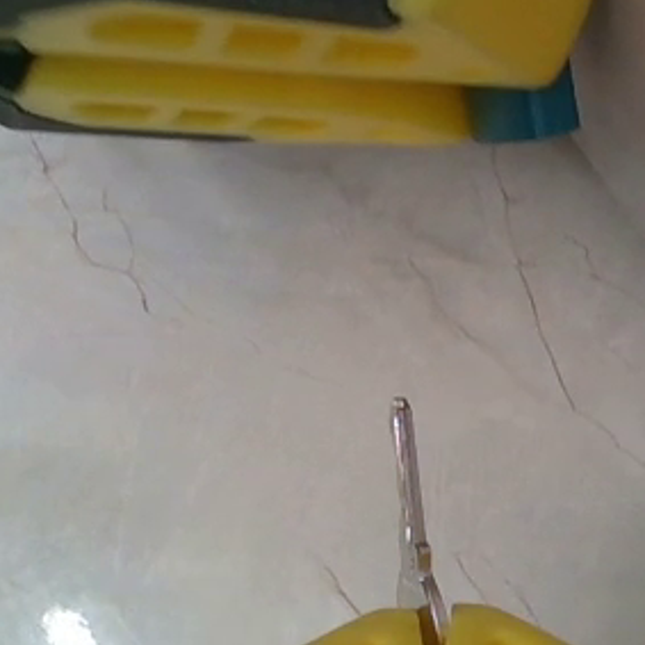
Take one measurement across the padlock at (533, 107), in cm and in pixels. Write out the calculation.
True size: about 1.3 cm
Opposite edges: (476, 119), (574, 99)
Size in pixels = sqrt((574 - 476)^2 + (119 - 99)^2) = 100 px
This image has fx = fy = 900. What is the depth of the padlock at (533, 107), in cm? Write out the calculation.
Depth = focal length * true size / size in pixels = 900 * 1.3 / 100 = 11.7 cm
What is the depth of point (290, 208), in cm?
18.6
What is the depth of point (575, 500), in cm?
14.6
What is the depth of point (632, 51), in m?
0.114
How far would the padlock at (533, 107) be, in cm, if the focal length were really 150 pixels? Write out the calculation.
Depth = focal length * true size / size in pixels = 150 * 1.3 / 100 = 1.9 cm
